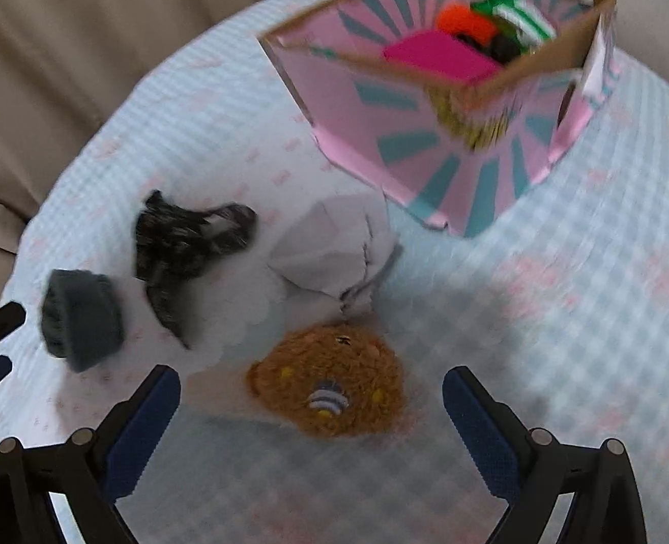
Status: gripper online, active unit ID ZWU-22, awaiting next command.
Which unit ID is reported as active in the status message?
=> Unit ID ZWU-22
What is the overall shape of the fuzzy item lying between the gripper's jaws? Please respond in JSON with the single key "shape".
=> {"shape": "rounded"}
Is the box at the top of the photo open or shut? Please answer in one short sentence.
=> The box is open at the top.
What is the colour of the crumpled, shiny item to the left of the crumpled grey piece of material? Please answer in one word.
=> Black
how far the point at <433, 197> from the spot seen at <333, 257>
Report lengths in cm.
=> About 7cm
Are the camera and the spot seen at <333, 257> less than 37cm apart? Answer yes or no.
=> Yes
